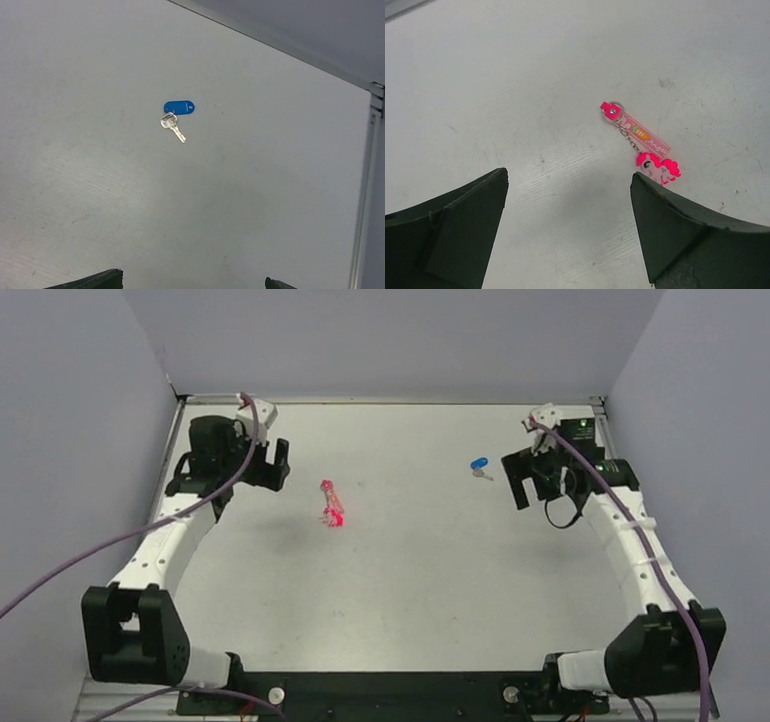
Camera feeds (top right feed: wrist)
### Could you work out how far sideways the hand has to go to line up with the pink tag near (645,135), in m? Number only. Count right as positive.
0.089

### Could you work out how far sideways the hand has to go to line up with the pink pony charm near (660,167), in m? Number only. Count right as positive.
0.106

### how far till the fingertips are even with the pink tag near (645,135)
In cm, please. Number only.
11.7

